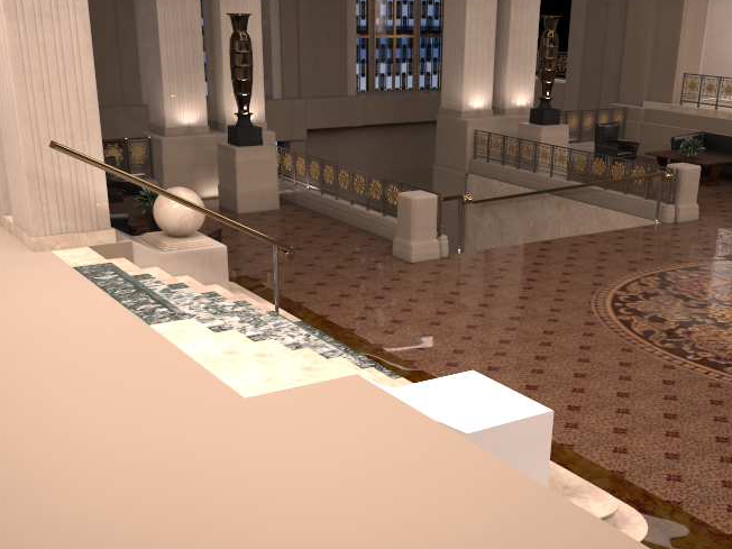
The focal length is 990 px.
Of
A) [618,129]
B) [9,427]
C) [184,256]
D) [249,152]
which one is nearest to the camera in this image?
[9,427]

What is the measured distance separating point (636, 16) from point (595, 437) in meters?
15.8

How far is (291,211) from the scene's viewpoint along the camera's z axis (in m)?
15.5

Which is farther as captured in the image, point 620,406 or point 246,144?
point 246,144

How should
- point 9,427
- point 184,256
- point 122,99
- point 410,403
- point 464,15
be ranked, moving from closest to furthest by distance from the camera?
point 9,427
point 410,403
point 184,256
point 464,15
point 122,99

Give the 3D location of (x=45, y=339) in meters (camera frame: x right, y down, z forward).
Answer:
(-2.14, 0.44, 6.74)

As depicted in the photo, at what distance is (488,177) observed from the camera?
18.6m

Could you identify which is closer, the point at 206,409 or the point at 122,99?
the point at 206,409

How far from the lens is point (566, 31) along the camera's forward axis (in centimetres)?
2951

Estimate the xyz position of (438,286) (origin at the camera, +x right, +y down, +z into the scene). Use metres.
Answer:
(0.84, 0.15, 11.58)

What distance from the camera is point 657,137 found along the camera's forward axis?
825 inches

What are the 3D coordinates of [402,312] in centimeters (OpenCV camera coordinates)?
(39, 41, 1060)

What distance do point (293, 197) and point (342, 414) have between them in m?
10.8

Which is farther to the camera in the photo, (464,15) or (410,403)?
(464,15)

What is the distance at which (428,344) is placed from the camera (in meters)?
9.63

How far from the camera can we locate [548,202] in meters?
17.2

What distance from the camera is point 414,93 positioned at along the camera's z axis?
26.3 m

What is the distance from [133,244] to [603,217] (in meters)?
8.99

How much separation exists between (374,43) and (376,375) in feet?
63.8

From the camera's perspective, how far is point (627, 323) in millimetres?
10310

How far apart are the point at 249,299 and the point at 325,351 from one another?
2146 mm

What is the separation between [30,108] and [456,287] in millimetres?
4993

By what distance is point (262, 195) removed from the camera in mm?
15479
